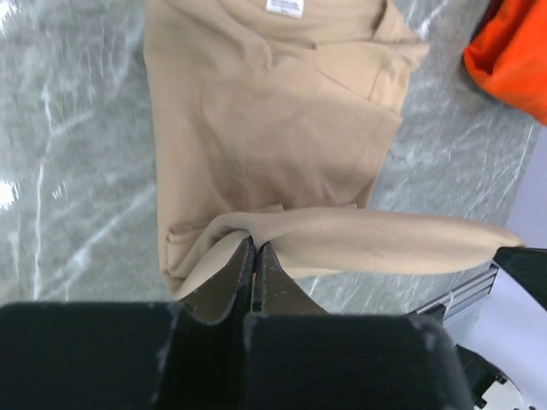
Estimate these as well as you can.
What is the depth value of the point at [285, 207]?
Answer: 0.314 m.
Is the point at [313, 184] at a shallower depth than the point at [259, 124]? (Y/N)
Answer: N.
depth from camera for the point at [25, 217]
Answer: 0.219 m.
Report the depth value at the point at [89, 14].
Answer: 0.196 m.
Compute the depth of the point at [25, 222] in camera coordinates.
Answer: 0.221 m.
Estimate depth: the point at [508, 339].
Answer: 0.733 m.
